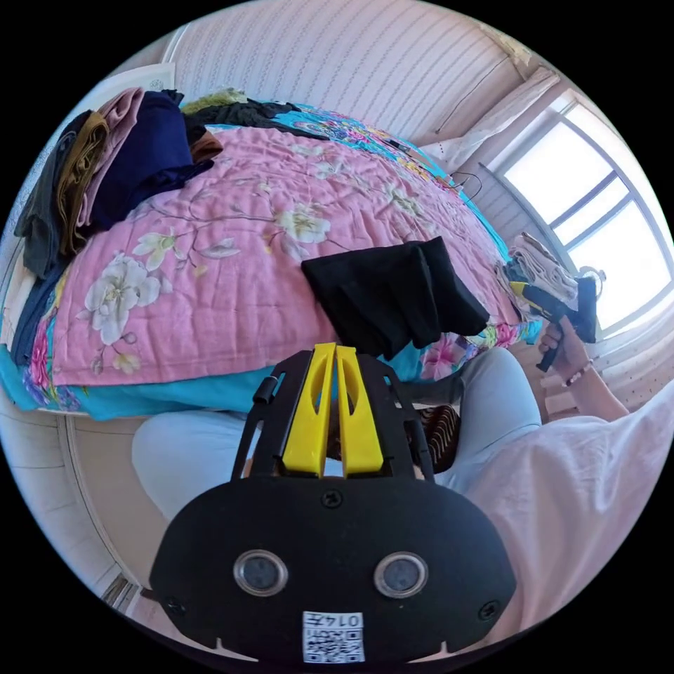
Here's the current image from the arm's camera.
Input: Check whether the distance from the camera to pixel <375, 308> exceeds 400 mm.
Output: Nope
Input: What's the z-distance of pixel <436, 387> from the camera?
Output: About 615 mm
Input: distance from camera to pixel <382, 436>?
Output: About 69 mm
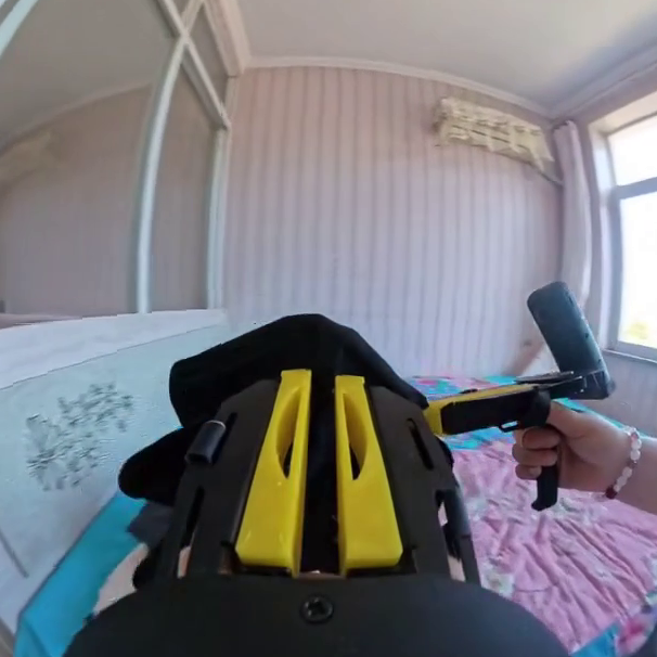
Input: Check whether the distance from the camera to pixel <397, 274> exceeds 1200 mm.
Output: Yep
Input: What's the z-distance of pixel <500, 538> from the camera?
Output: About 591 mm
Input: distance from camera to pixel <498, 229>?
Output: About 2174 mm
